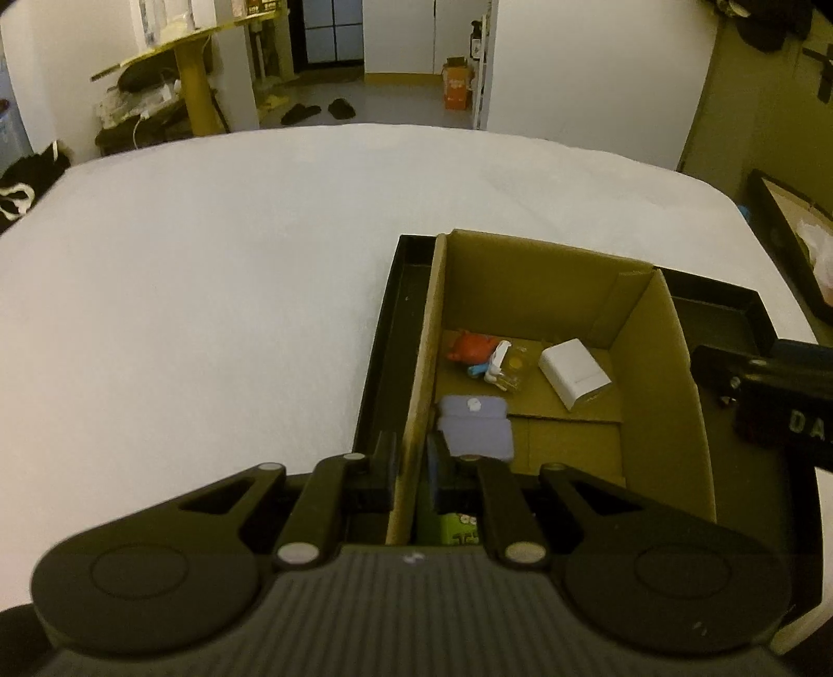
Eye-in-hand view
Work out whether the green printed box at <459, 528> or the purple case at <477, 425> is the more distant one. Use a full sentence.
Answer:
Comparing how far the green printed box at <459, 528> and the purple case at <477, 425> are from the camera, the farther is the purple case.
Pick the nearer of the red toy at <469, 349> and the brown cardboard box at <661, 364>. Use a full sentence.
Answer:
Out of the red toy at <469, 349> and the brown cardboard box at <661, 364>, closest to the camera is the brown cardboard box.
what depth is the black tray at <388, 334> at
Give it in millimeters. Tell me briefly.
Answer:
The black tray at <388, 334> sits 293 millimeters from the camera.
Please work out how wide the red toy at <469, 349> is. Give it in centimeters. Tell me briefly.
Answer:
Edge to edge, the red toy at <469, 349> spans 2.8 centimeters.
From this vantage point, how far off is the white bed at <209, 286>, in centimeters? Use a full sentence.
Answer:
The range from the camera to the white bed at <209, 286> is 34.1 centimeters.
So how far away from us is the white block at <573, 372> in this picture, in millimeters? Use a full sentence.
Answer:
In camera coordinates, the white block at <573, 372> has a depth of 246 millimeters.
